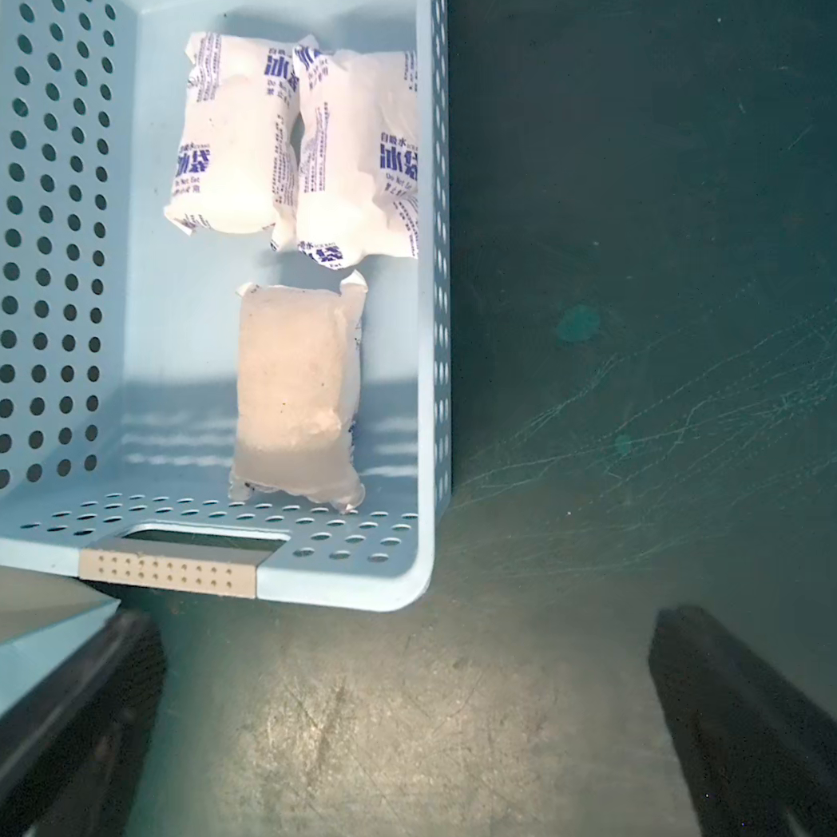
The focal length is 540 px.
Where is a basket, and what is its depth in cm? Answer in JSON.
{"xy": [101, 393], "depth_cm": 30.0}
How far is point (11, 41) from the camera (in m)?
0.253
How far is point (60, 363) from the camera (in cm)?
27.7
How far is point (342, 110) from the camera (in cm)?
23.9
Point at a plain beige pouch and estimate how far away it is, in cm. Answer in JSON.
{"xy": [297, 353], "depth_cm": 24.4}
